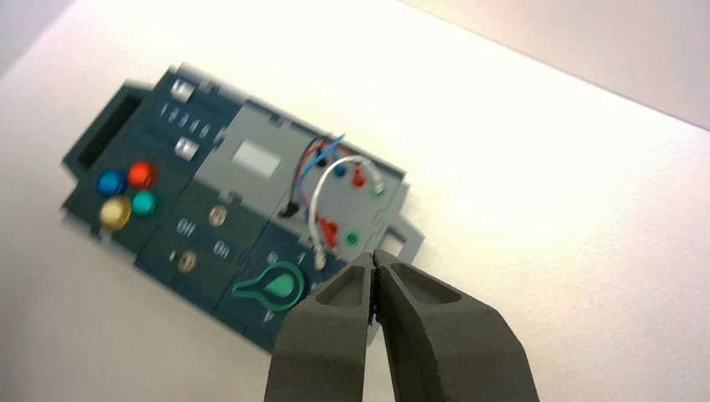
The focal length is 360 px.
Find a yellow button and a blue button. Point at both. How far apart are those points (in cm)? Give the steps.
Yellow button: at (114, 213), depth ~ 36.9 cm
Blue button: at (111, 184), depth ~ 37.9 cm
Difference in the image plane ~ 3.2 cm
Depth difference = 37.9 - 36.9 = 1.0 cm
Distance = sqrt(difference in the image plane**2 + depth difference**2) = sqrt(3.2**2 + 1.0**2) = 3.4 cm
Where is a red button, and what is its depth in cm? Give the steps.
Pixel: (144, 171)
Edge pixels: (129, 171), (156, 178)
Size in pixels = sqrt((156 - 129)**2 + (178 - 171)**2) = 28 px
Physical size ~ 2.8 cm
Depth = focal length * physical size / size in pixels = 360 * 2.8 / 28 = 36.0 cm
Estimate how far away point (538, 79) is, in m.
0.495
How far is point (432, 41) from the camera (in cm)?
52.2
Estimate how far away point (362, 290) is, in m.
0.098
